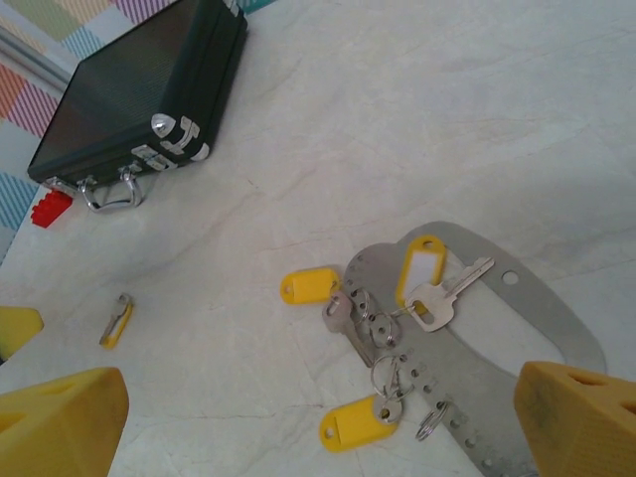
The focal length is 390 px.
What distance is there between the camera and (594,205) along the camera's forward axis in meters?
0.195

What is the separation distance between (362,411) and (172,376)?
0.170m

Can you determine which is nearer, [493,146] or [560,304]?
[560,304]

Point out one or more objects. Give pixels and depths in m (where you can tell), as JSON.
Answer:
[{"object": "keyring", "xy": [556, 317]}, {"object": "silver handle", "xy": [109, 195], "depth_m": 0.497}]

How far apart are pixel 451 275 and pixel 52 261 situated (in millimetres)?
518

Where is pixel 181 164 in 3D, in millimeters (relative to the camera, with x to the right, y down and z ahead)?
(-139, -79, 409)

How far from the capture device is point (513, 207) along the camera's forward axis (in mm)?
217

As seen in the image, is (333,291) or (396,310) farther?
(333,291)

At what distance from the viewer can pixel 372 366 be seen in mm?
225

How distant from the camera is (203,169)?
403 millimetres

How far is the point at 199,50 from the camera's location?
39.5 cm

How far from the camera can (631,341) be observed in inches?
6.58

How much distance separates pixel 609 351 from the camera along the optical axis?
170mm

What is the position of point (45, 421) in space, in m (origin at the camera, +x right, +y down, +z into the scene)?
(-0.047, 0.032, 0.068)

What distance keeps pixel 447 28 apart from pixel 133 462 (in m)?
0.411

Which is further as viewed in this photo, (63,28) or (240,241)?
(63,28)

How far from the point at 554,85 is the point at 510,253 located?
10.9cm

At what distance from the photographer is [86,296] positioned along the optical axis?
0.432 meters
